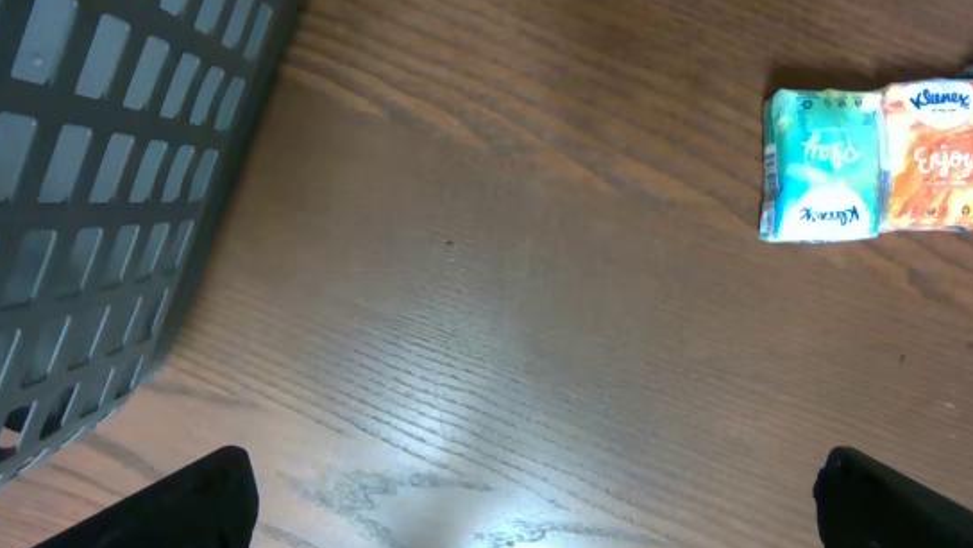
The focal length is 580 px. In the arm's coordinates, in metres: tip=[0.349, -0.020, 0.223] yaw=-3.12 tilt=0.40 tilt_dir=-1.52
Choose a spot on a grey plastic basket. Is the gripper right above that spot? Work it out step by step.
Grey plastic basket: pixel (118, 45)
Going straight down, the gripper lands at: (533, 313)
Offset right in the picture ≈ -0.134 m
Offset up in the picture ≈ 0.101 m
Picture right, in the arm's axes = (cos(yaw), sin(yaw)) = (cos(-3.12), sin(-3.12)) = (-1.000, -0.022)
Picture up, in the arm's axes = (-sin(yaw), cos(yaw)) = (0.022, -1.000)
Move = offset right · picture right + offset up · picture up = -0.134 · (-1.000, -0.022) + 0.101 · (0.022, -1.000) = (0.136, -0.098) m
New position = tip + move = (0.349, -0.020) + (0.136, -0.098) = (0.485, -0.118) m
Distance to move = √(0.136² + (-0.098)²) = 0.168 m
Lined up (within 0.02 m)? 0.168 ≥ 0.02, so no
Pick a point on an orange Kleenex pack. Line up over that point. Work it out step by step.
Orange Kleenex pack: pixel (938, 111)
Going straight down, the gripper lands at: (533, 313)
Offset right in the picture ≈ 0.195 m
Offset up in the picture ≈ 0.107 m
Picture right, in the arm's axes = (cos(yaw), sin(yaw)) = (cos(-3.12), sin(-3.12)) = (-1.000, -0.022)
Picture up, in the arm's axes = (-sin(yaw), cos(yaw)) = (0.022, -1.000)
Move = offset right · picture right + offset up · picture up = 0.195 · (-1.000, -0.022) + 0.107 · (0.022, -1.000) = (-0.193, -0.111) m
New position = tip + move = (0.349, -0.020) + (-0.193, -0.111) = (0.156, -0.131) m
Distance to move = √((-0.193)² + (-0.111)²) = 0.223 m
Lined up already (within 0.02 m)? 0.223 ≥ 0.02, so no
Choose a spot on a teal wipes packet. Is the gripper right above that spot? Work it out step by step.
Teal wipes packet: pixel (821, 124)
Going straight down, the gripper lands at: (533, 313)
Offset right in the picture ≈ 0.139 m
Offset up in the picture ≈ 0.099 m
Picture right, in the arm's axes = (cos(yaw), sin(yaw)) = (cos(-3.12), sin(-3.12)) = (-1.000, -0.022)
Picture up, in the arm's axes = (-sin(yaw), cos(yaw)) = (0.022, -1.000)
Move = offset right · picture right + offset up · picture up = 0.139 · (-1.000, -0.022) + 0.099 · (0.022, -1.000) = (-0.137, -0.102) m
New position = tip + move = (0.349, -0.020) + (-0.137, -0.102) = (0.212, -0.122) m
Distance to move = √((-0.137)² + (-0.102)²) = 0.171 m
Lined up (within 0.02 m)? 0.171 ≥ 0.02, so no
